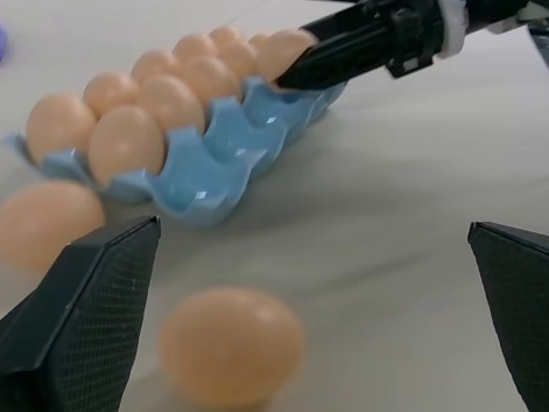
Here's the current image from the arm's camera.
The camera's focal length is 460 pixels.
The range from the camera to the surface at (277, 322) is 6 in.
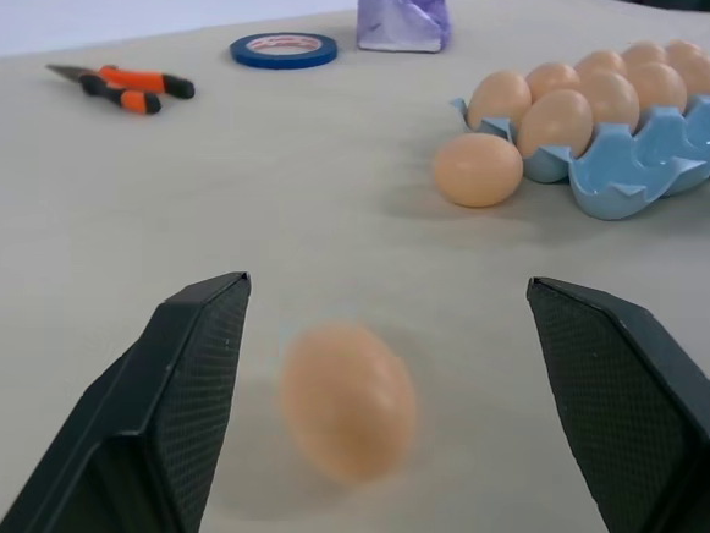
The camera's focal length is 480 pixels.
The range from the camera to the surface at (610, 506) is 3 in.
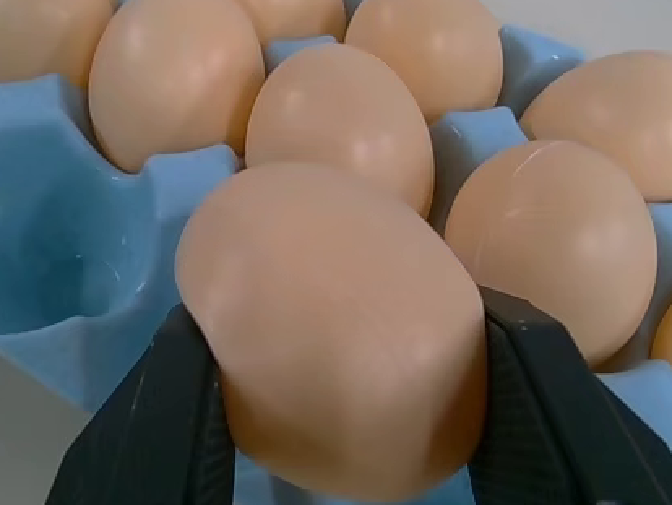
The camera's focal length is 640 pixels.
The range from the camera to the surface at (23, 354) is 4 in.
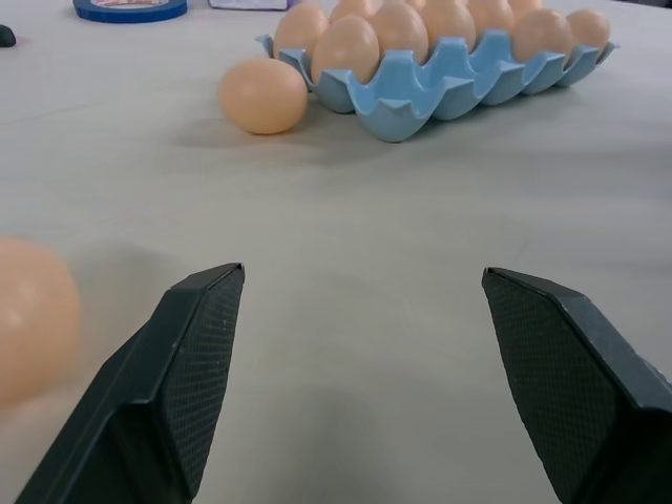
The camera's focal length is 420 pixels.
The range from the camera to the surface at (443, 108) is 10 in.
